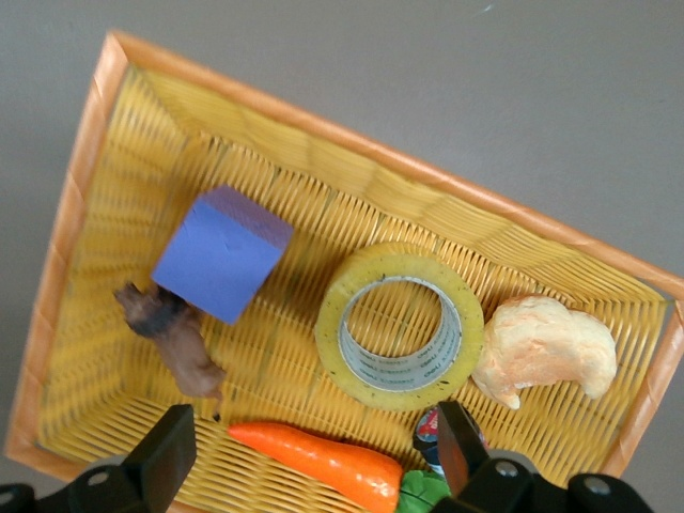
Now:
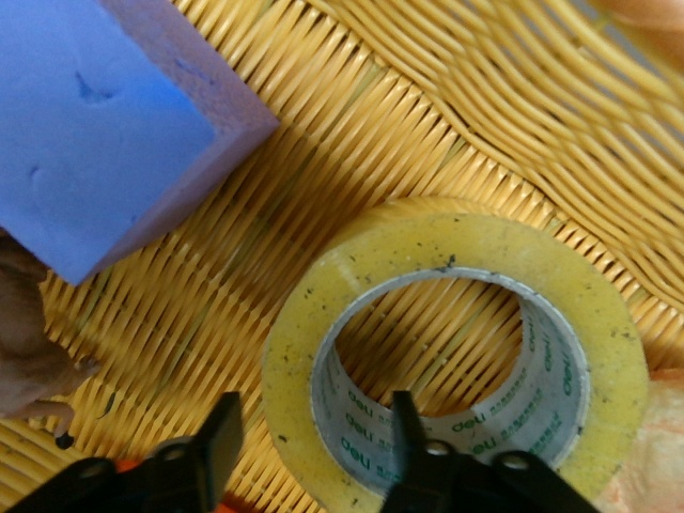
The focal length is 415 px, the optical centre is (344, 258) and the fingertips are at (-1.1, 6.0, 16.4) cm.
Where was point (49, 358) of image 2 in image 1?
[213, 367]
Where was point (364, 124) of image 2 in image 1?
[334, 218]
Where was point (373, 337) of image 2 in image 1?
[366, 321]
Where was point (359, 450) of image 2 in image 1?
[370, 373]
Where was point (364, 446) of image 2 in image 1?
[373, 372]
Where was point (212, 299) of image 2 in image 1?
[278, 322]
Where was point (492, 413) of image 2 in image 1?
[434, 344]
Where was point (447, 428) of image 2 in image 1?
[415, 357]
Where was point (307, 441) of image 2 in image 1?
[344, 371]
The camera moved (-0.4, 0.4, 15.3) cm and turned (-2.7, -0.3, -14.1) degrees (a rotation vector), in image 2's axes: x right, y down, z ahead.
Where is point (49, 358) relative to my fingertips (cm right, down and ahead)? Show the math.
Same point in image 1: (213, 367)
Lens distortion: small
With the camera's turn undone = (213, 367) rotated by (2.7, 0.3, 14.1) degrees = (197, 312)
Shift in x = 197 - 49 = 148 px
Pixels from centre = 197 - 344 = -147 px
Depth = (focal length · move right - pixels from centre · move ahead) / shift = (415 · (-0.4) - (-147) · 15.3) / 148 = (-166 - (-2249.1)) / 148 = 2083.1 / 148 = 14.1 cm
Right of the camera = (x - centre x) · depth / focal length = (49 - 344) · 14.1 / 415 = -10.0 cm
Down from the camera = (y - centre y) · depth / focal length = (358 - 258) · 14.1 / 415 = 3.4 cm
From the fingertips = (right, down, depth) - fingertips = (-10.0, 3.4, 14.1) - (-1.1, 6.0, 16.4) = (-8.9, -2.6, -2.3) cm
Between the fingers? no
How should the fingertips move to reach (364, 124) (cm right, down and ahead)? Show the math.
Same point in image 1: (334, 218)
Lens distortion: small
With the camera's turn undone = (334, 218) rotated by (2.7, 0.3, 14.1) degrees = (349, 197)
Shift in y = 197 - 124 = 73 px
Pixels from centre = 197 - 258 = -61 px
Depth = (focal length · move down - pixels from centre · move ahead) / shift = (415 · 0.4 - (-61) · 15.3) / 73 = (166 - (-933.3)) / 73 = 1099.3 / 73 = 15.1 cm
Right of the camera = (x - centre x) · depth / focal length = (364 - 344) · 15.1 / 415 = 0.7 cm
Down from the camera = (y - centre y) · depth / focal length = (124 - 258) · 15.1 / 415 = -4.9 cm
From the fingertips = (right, down, depth) - fingertips = (0.7, -4.9, 15.1) - (-1.1, 6.0, 16.4) = (1.8, -10.9, -1.3) cm
Between the fingers? no
